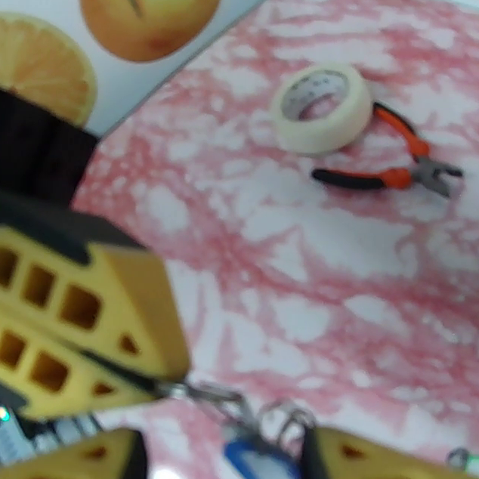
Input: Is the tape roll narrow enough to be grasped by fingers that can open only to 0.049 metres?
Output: no
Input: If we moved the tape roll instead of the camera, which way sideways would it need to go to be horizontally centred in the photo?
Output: left
